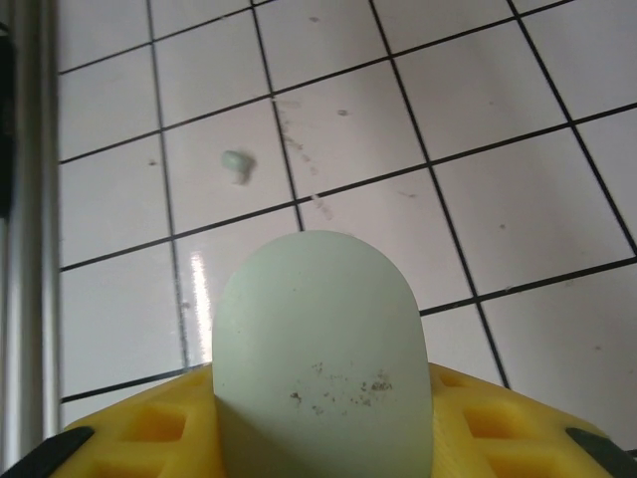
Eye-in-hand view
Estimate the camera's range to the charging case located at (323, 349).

About 2.7 in from the camera.

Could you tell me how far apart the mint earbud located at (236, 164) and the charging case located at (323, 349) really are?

Straight line: 10.0 in.

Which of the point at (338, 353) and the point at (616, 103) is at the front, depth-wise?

I'd say the point at (338, 353).

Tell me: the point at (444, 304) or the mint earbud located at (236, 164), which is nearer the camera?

Looks like the point at (444, 304).

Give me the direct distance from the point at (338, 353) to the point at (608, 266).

approx 9.7 in

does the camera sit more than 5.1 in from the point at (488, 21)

Yes.

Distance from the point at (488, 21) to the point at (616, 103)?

Estimated: 4.4 in.

